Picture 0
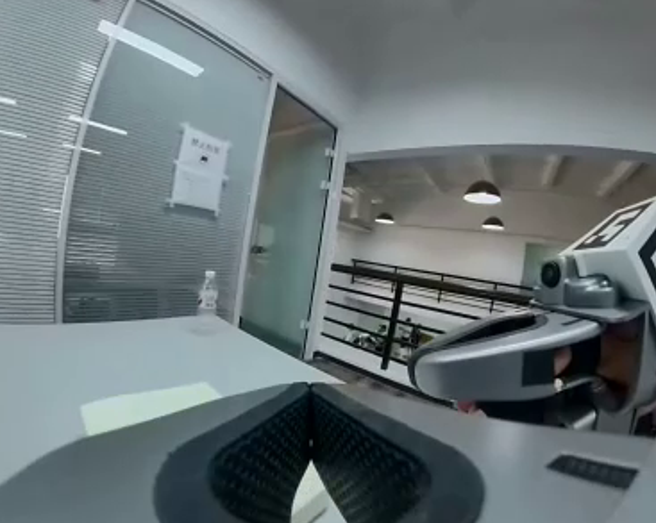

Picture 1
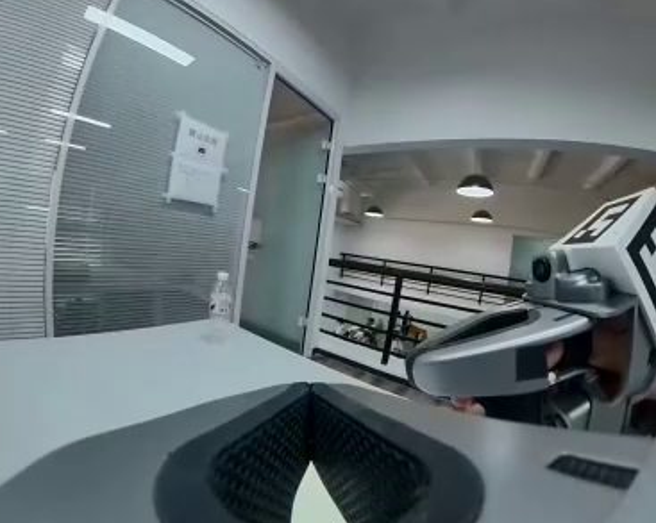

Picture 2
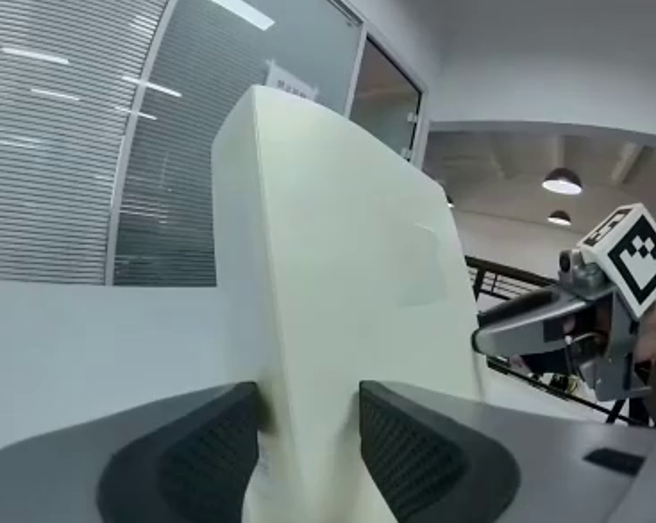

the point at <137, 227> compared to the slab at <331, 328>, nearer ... slab at <331, 328>
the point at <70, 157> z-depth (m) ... 0.68
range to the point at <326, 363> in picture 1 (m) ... 2.45
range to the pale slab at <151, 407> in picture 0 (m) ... 0.35
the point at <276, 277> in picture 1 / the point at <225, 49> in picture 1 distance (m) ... 1.74
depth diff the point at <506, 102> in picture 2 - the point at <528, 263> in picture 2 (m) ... -2.51
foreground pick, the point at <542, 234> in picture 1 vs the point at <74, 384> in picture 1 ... point at <74, 384> in picture 1
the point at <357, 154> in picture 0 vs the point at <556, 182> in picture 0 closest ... point at <357, 154> in picture 0
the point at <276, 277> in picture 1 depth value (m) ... 2.27
